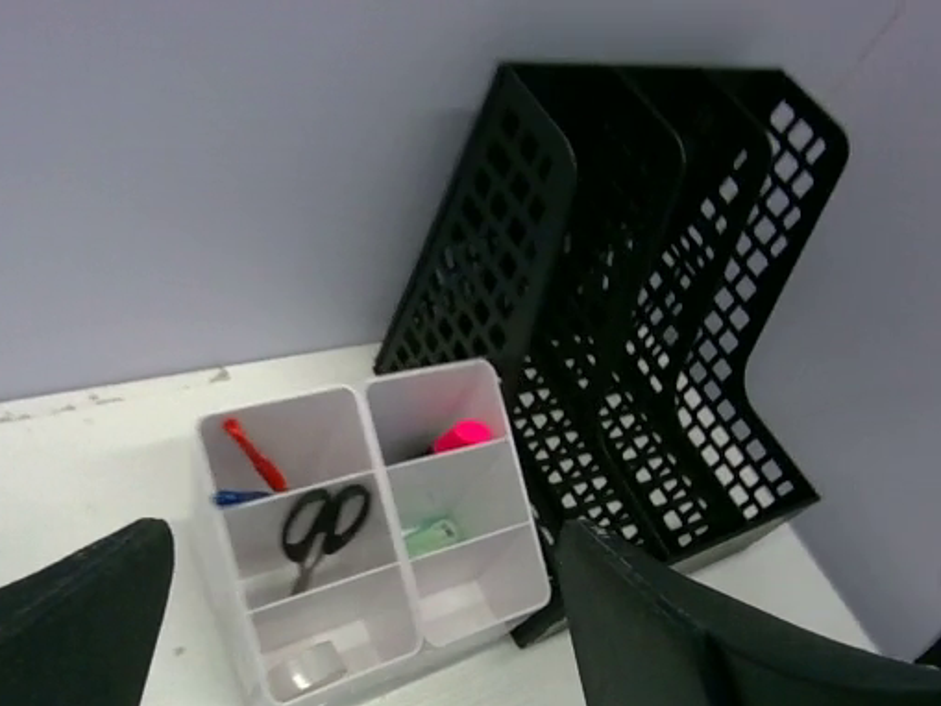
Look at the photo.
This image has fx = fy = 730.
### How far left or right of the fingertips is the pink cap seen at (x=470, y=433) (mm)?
57 millimetres right.

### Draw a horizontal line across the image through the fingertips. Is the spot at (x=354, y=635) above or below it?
The spot at (x=354, y=635) appears below the fingertips in the image.

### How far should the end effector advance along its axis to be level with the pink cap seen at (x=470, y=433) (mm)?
222 millimetres in the pointing direction.

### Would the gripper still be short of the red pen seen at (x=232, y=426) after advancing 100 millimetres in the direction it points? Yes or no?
yes

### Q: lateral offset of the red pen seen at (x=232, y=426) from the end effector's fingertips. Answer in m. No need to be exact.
Just about 0.08 metres left.

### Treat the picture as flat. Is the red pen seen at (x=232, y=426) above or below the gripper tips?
In the picture, the red pen seen at (x=232, y=426) is above the gripper tips.

